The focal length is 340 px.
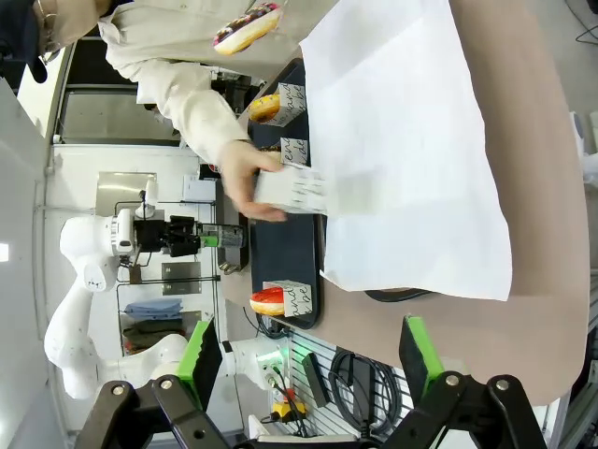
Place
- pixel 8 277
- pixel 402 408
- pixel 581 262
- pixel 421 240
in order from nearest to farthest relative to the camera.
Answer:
pixel 581 262 < pixel 421 240 < pixel 402 408 < pixel 8 277

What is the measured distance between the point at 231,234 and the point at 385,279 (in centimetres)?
42.6

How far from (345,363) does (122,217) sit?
58.4 centimetres

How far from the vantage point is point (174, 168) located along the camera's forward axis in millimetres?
3975

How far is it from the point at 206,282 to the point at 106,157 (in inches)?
78.72

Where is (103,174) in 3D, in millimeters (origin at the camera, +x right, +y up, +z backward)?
(-2399, 692, -3617)

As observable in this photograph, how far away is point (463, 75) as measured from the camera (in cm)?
27.2

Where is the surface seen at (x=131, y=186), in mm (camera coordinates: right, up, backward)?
(-2050, 542, -3751)

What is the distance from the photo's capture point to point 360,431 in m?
0.68

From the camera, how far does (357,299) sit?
493mm

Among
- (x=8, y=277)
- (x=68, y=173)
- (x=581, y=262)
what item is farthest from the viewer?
(x=68, y=173)

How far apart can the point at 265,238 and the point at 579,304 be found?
677 mm

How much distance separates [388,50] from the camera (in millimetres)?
379

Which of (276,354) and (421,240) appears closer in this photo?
(421,240)

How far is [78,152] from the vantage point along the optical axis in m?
3.50

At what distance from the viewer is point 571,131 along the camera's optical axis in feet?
0.69

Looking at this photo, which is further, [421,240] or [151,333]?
[151,333]

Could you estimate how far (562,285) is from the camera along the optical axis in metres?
0.23

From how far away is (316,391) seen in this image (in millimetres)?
866

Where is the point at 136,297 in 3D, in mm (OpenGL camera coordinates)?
(-1869, -765, -3530)

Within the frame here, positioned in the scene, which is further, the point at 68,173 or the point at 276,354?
the point at 68,173

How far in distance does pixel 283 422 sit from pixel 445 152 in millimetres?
920

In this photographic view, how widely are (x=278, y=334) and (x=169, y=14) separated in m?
0.95
